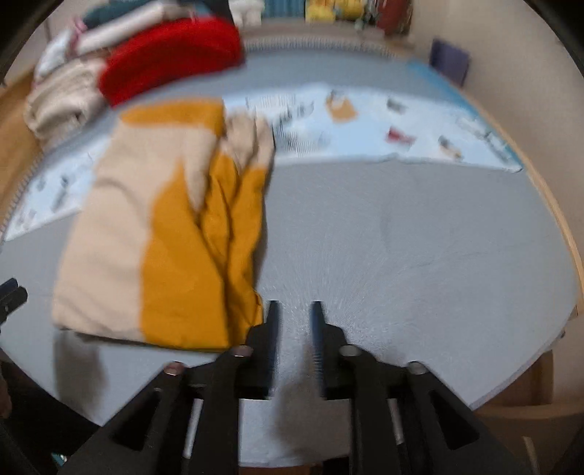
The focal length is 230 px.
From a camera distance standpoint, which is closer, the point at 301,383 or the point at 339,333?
the point at 339,333

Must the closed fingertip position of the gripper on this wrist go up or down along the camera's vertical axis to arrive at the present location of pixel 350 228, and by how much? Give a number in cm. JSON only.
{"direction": "up", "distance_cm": 6.2}

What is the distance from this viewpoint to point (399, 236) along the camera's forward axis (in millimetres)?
275

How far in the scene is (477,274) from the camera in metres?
0.243

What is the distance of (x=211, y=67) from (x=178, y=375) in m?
0.888

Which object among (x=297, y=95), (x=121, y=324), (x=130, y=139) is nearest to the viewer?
(x=121, y=324)

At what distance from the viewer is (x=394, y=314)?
0.227 m

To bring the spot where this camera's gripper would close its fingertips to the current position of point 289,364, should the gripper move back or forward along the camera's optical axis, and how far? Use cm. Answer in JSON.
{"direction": "forward", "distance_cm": 8.4}

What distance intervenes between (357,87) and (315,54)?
0.453 metres

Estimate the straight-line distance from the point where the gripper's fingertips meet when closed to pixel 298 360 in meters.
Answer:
0.118

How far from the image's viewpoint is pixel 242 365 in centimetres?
7.3

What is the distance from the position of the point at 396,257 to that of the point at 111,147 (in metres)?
0.497

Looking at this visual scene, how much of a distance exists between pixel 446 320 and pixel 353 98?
53.4 cm

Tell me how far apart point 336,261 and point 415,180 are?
0.687ft

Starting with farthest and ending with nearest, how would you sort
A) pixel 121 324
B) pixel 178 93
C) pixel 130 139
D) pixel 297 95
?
pixel 178 93 > pixel 297 95 > pixel 130 139 > pixel 121 324

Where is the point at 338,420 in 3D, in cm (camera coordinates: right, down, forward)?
(4.8, 17.9, 18.2)

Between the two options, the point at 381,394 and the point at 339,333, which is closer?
the point at 381,394

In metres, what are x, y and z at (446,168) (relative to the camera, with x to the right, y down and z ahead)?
(0.301, -0.156, 0.346)

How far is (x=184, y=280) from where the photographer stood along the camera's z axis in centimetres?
20.3

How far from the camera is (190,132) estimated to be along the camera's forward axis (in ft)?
0.941

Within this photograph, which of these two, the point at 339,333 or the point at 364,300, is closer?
the point at 339,333

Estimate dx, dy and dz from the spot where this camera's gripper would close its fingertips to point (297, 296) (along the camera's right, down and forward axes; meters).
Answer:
(0.005, 0.016, 0.120)

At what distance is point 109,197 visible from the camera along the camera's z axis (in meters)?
0.243

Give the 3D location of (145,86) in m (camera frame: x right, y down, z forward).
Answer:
(-0.552, -0.609, 0.546)

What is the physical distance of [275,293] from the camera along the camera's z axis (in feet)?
0.821

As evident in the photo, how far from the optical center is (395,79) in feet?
1.909

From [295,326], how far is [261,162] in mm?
240
